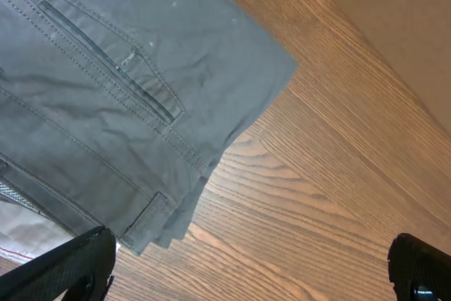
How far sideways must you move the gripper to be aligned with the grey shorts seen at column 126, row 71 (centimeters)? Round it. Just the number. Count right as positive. -11
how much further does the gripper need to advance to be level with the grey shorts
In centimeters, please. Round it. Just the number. 17
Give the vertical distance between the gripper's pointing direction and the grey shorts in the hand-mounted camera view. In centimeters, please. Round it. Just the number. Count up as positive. +2
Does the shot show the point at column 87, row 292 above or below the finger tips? below
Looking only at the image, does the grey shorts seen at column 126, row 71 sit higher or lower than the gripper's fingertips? higher
